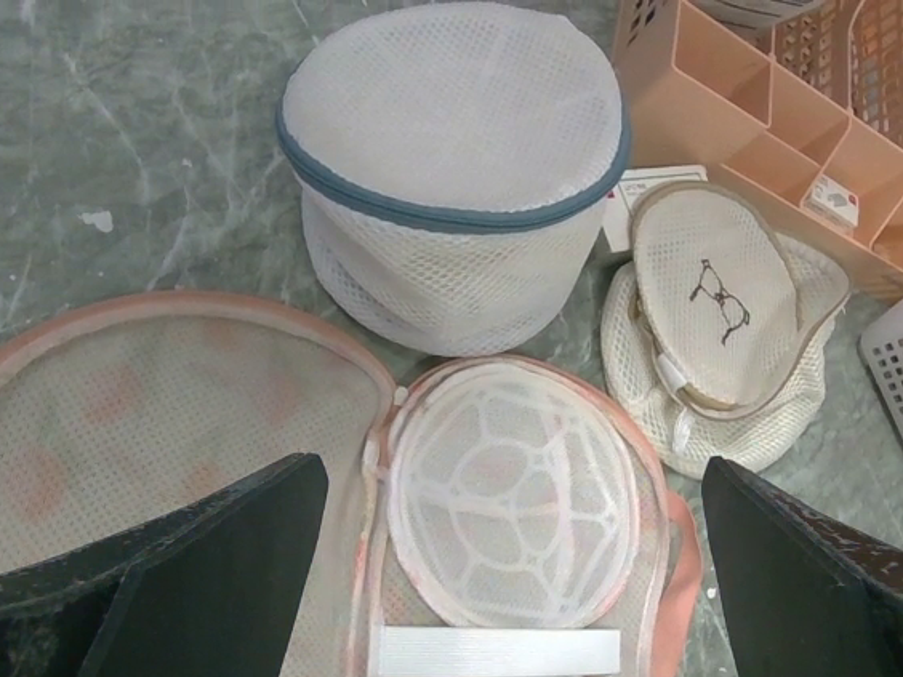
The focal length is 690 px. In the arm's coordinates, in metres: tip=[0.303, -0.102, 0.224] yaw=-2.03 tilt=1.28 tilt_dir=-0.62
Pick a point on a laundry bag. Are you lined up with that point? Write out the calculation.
Laundry bag: at (151, 416)
Spot straight below the gripper: (319, 561)
Gap right in the image ~ -0.082 m
Gap up in the image ~ 0.059 m
Image right, in the arm's axes = (cos(yaw), sin(yaw)) = (cos(-2.03), sin(-2.03)) = (-0.443, -0.896)
Image up, in the arm's axes = (-sin(yaw), cos(yaw)) = (0.896, -0.443)
Move = gap right * image right + gap up * image up = -0.082 * (-0.443, -0.896) + 0.059 * (0.896, -0.443) = (0.089, 0.047) m
Goal = tip + move = (0.303, -0.102) + (0.089, 0.047) = (0.392, -0.055) m
Distance to move = sqrt(0.089**2 + 0.047**2) = 0.101 m
Lined up (within 0.02 m)? 0.101 >= 0.02, so no
